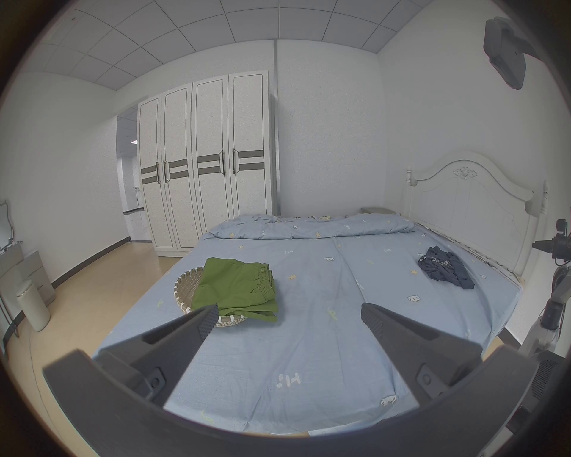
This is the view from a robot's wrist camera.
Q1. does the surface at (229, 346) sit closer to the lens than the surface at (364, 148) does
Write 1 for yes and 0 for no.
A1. 1

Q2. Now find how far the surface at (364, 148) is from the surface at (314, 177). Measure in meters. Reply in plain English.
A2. Roughly 0.81 m.

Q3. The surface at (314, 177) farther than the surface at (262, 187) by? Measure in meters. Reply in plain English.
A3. Approximately 0.47 m.

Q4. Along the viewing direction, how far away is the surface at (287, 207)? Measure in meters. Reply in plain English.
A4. The surface at (287, 207) sits about 2.06 m away.

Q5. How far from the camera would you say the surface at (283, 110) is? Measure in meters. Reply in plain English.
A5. Roughly 1.64 m from the viewpoint.

